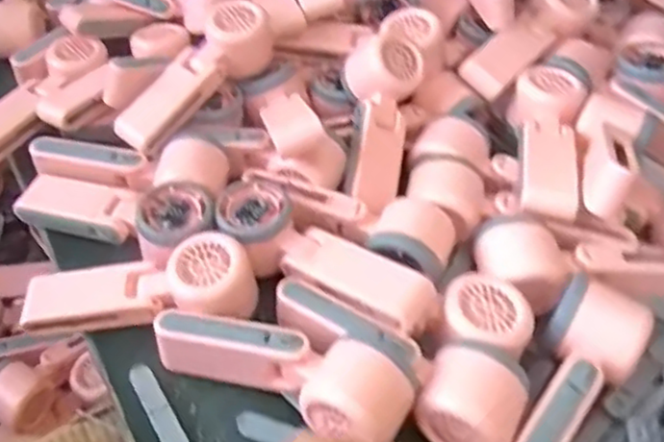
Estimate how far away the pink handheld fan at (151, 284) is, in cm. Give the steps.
Opposite edges: (24, 300), (256, 280)
Actual size: about 16.9 cm
Size in the image = sqrt((256 - 24)^2 + (300 - 280)^2) = 233 px
Focal length: about 690 px
Distance from the camera = focal length * actual size / size in the image = 690 * 16.9 / 233 = 50.0 cm
